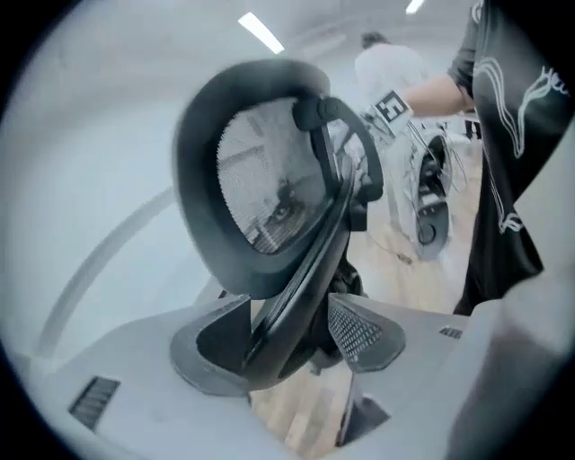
depth to point (413, 236) (cm)	92.9
point (367, 252) observed depth (cm)	121.7
real distance point (167, 268) to point (392, 230) (cm)	243.4
Euclidean distance point (356, 267) to point (367, 252) (cm)	20.0
